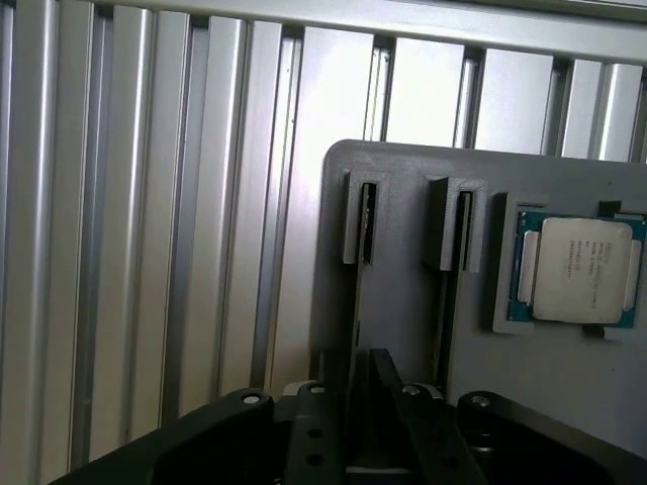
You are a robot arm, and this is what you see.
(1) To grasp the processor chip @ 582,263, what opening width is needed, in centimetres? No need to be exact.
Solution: 4 cm
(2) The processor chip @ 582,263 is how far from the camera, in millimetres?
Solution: 159 mm
